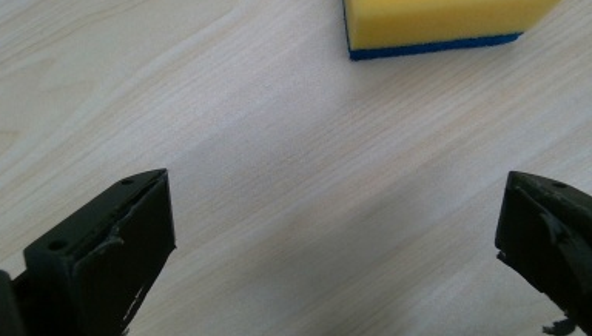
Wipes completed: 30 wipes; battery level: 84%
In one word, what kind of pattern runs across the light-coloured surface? Woodgrain
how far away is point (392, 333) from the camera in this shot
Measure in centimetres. Around 12.6 cm.
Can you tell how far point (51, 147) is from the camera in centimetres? Maybe 15.2 cm.
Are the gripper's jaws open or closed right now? They are open.
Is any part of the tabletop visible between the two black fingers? Yes, it is.
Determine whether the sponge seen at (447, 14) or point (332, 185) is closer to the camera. Looks like the sponge seen at (447, 14).
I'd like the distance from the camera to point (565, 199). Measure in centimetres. About 7.0 cm from the camera.
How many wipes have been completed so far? So far, 30 wipes have been completed.
